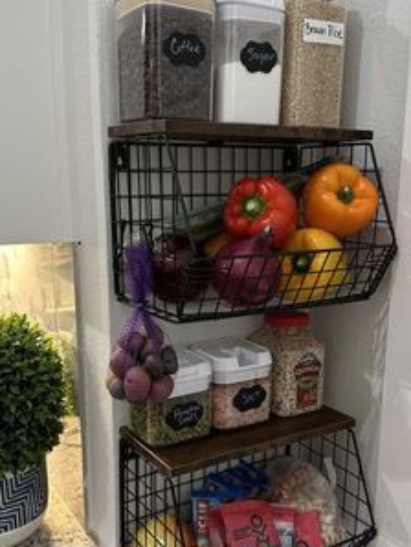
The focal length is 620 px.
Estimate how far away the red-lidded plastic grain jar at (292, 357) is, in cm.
114.3
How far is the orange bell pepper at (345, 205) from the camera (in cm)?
98.1
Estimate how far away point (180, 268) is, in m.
0.919
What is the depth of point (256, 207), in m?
0.936
